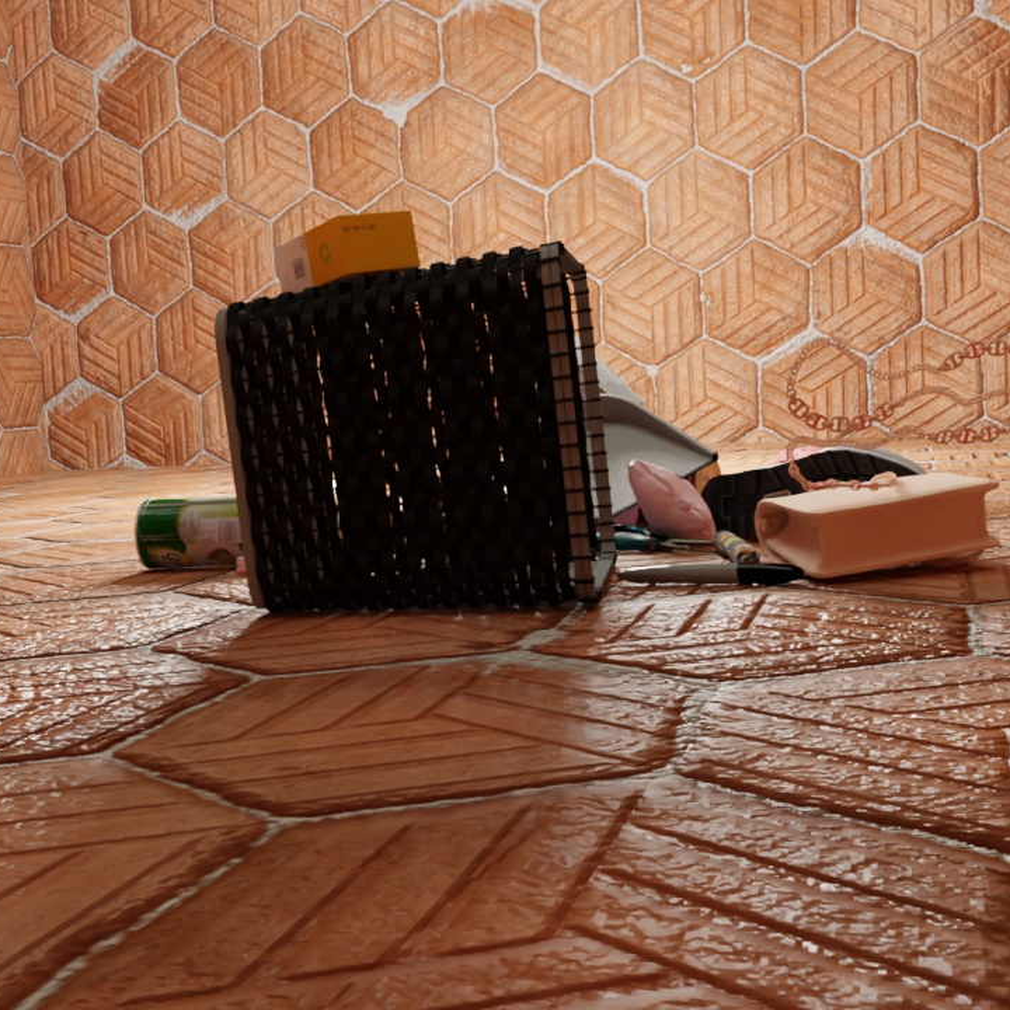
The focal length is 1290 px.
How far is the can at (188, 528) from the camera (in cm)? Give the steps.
Edges: (135, 534), (239, 532)
Physical span ≈ 9.8 cm
Span in pixels = sqrt((239 - 135)^2 + (534 - 532)^2) = 104 px
Depth = focal length * physical span / span in pixels = 1290 * 9.8 / 104 = 121.6 cm
